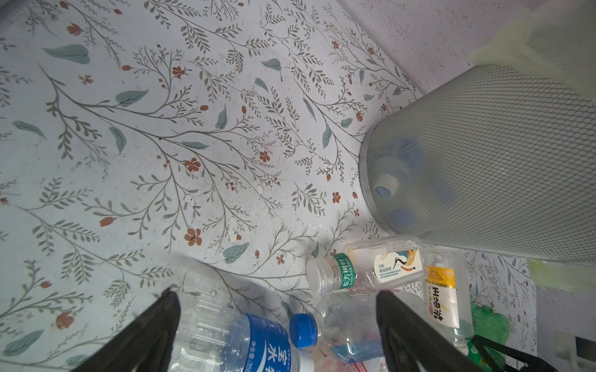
- the blue cap near (303, 326) left-right relation to gripper: Right.
- alignment offset from the gripper axis to the blue label near (270, 352): 0.008 m to the left, 0.122 m down.
- end effector approach offset of the blue cap near (303, 326): 0.078 m.
- the blue label near (270, 352) axial distance ahead of gripper: 0.043 m.
